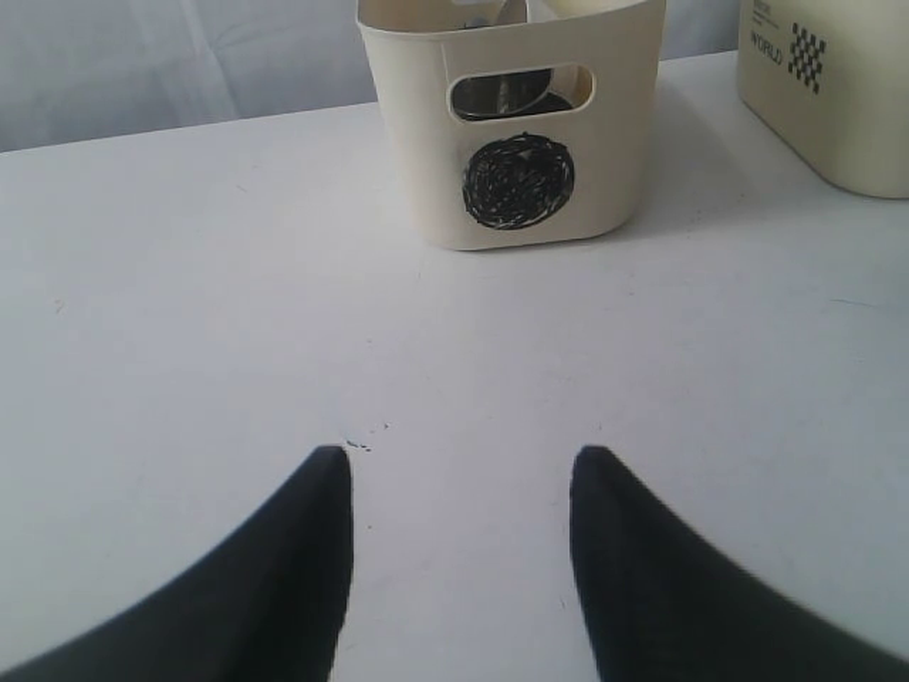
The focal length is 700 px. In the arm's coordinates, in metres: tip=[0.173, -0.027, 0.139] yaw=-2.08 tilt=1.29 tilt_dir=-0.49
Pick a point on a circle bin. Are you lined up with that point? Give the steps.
Circle bin: pixel (414, 158)
Spot straight below the gripper: below the picture
Offset right in the picture ~ -0.027 m
Offset up in the picture ~ 0.282 m
Picture right, in the arm's axes = (cos(yaw), sin(yaw)) = (cos(-2.08), sin(-2.08)) = (-0.487, -0.873)
Picture up, in the arm's axes = (-sin(yaw), cos(yaw)) = (0.873, -0.487)
Move = offset right * picture right + offset up * picture up = -0.027 * (-0.487, -0.873) + 0.282 * (0.873, -0.487) = (0.259, -0.114) m
New position = tip + move = (0.173, -0.027) + (0.259, -0.114) = (0.432, -0.141) m
Distance to move = sqrt(0.259**2 + (-0.114)**2) = 0.283 m
Lined up (within 0.02 m)? 0.283 >= 0.02, so no
